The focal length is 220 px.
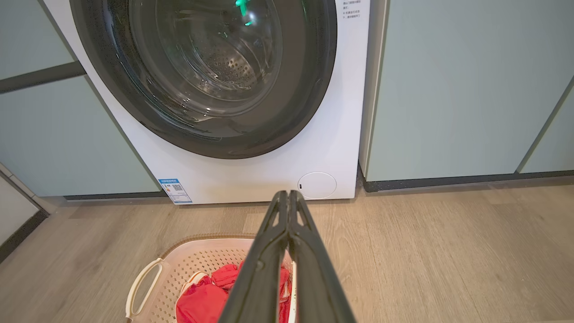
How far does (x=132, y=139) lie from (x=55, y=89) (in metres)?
0.204

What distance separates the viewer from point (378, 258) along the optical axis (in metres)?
0.547

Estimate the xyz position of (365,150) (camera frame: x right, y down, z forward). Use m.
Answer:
(0.212, -0.022, 0.586)

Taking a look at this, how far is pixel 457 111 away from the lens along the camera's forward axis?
19.81 inches

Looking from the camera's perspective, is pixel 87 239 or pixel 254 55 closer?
pixel 254 55

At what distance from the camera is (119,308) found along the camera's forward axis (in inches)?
20.84

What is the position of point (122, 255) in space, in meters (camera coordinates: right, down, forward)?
(-0.492, 0.293, 0.658)

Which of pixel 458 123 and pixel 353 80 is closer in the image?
pixel 353 80

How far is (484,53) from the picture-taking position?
0.426 meters

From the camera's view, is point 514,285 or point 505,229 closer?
point 514,285

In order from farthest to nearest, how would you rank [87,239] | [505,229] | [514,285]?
[87,239] → [505,229] → [514,285]

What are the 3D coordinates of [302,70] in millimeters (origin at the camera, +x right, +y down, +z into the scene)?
(34, -171, 426)

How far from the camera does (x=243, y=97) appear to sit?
0.506 m

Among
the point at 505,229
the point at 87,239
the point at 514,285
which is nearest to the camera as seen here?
the point at 514,285

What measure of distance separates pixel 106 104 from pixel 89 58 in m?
0.121

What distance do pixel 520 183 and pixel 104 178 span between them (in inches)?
52.62

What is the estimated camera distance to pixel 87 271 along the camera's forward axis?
632mm

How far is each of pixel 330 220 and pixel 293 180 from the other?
0.163m

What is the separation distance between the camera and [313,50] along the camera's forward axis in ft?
1.310

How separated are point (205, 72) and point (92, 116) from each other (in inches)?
13.53

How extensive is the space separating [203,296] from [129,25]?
22.35 inches

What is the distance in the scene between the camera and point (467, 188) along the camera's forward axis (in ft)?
2.246

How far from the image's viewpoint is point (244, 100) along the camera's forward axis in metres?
0.506
